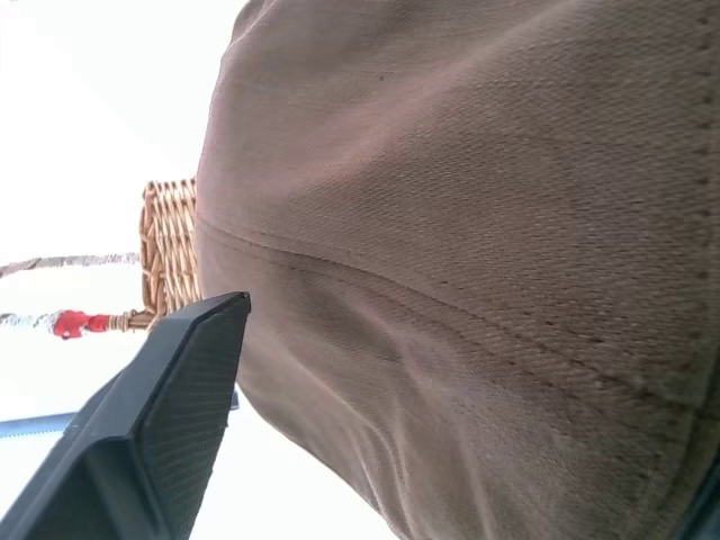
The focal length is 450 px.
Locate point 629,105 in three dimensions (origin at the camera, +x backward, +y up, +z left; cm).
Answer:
(-6.0, 2.3, -3.7)

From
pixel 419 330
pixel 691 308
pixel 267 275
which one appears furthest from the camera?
pixel 267 275

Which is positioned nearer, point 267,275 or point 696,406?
point 696,406

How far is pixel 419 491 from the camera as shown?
0.358 ft

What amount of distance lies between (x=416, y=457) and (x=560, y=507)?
43 mm

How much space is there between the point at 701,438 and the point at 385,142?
0.07 metres

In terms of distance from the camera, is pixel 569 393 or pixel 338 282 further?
pixel 338 282

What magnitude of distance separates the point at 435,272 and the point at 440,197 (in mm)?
13

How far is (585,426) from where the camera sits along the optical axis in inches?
2.45

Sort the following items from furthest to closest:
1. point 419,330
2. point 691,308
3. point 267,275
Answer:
point 267,275
point 419,330
point 691,308

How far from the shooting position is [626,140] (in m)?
0.06

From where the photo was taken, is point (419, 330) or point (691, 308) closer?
point (691, 308)

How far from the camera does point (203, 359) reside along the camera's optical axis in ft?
0.26

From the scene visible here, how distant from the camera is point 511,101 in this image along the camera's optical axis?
2.56 inches

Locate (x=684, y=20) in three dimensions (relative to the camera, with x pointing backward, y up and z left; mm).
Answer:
(-59, 34, -44)

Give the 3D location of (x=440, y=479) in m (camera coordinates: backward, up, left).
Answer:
(-0.098, -0.046, -0.018)

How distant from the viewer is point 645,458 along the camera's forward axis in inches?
2.49

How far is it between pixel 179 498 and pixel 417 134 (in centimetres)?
7.3

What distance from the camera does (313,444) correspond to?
0.16 meters

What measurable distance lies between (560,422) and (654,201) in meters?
0.03

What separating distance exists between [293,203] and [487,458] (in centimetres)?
7.1

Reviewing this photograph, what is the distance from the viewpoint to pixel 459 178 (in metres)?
0.07

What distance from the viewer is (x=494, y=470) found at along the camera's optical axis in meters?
0.08
